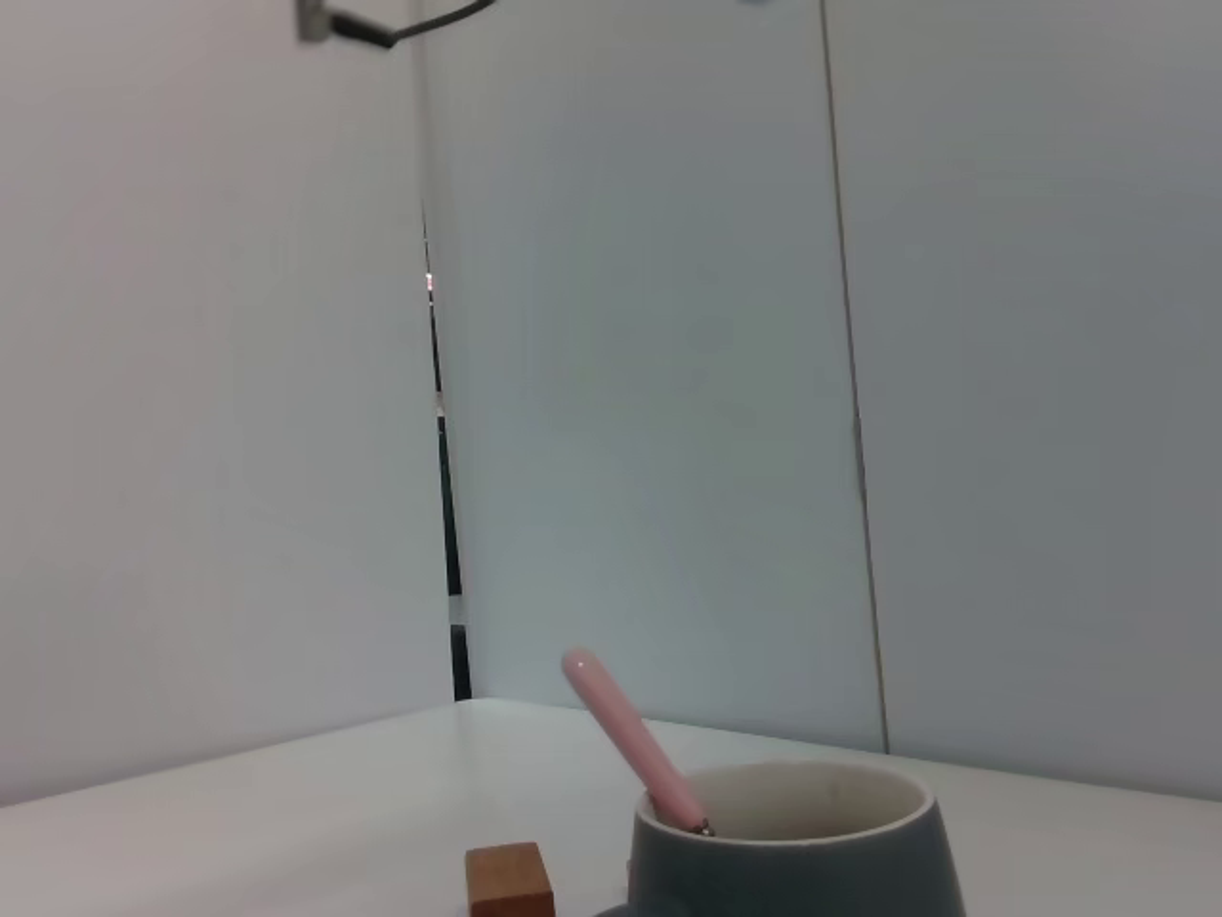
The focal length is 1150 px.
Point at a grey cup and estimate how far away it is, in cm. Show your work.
Position in the image: (787, 856)
Edges: (632, 838), (946, 838)
Size in pixels = 946 − 632 = 314 px
Physical size ≈ 7.6 cm
Distance = focal length × physical size / size in pixels = 1150 × 7.6 / 314 = 27.8 cm
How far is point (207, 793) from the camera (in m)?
0.71
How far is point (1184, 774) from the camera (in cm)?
56.3
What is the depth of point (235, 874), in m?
0.55
